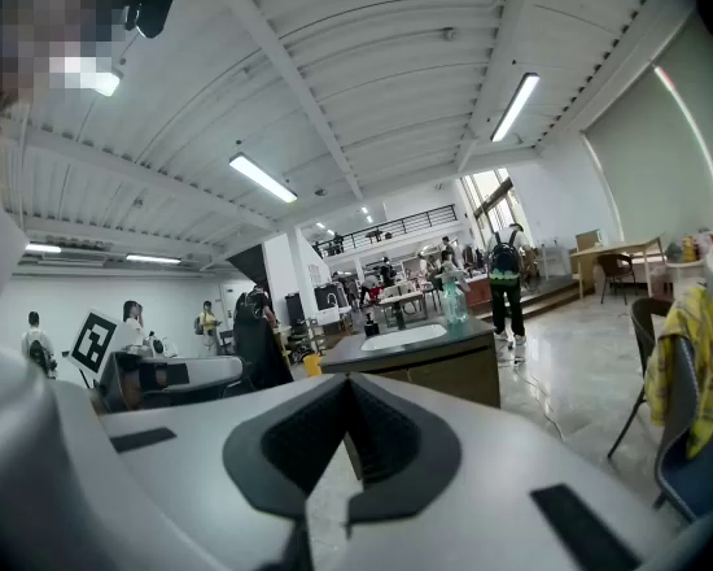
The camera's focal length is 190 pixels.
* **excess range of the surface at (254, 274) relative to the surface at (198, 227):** 2.00 meters
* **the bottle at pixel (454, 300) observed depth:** 0.94 meters
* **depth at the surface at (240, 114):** 1.24 meters
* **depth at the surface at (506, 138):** 2.32 meters
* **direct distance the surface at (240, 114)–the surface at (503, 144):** 4.00 meters
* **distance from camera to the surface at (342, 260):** 5.48 meters
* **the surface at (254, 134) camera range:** 1.53 meters
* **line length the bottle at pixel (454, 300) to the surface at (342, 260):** 4.70 meters
